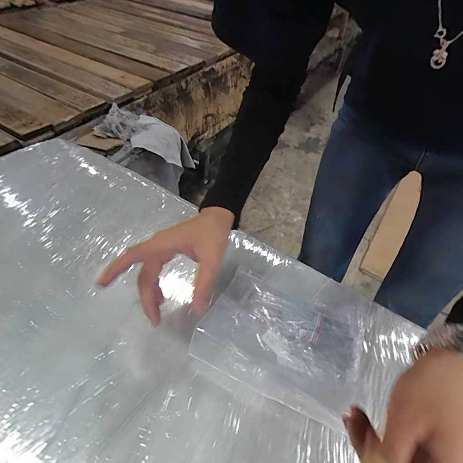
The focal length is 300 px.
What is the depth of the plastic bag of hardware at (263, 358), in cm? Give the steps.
Edges: (198, 322), (352, 399)
True size ≈ 20.5 cm
Size in pixels = sqrt((352 - 198)^2 + (399 - 322)^2) = 172 px
Distance = focal length * true size / size in pixels = 300 * 20.5 / 172 = 35.8 cm
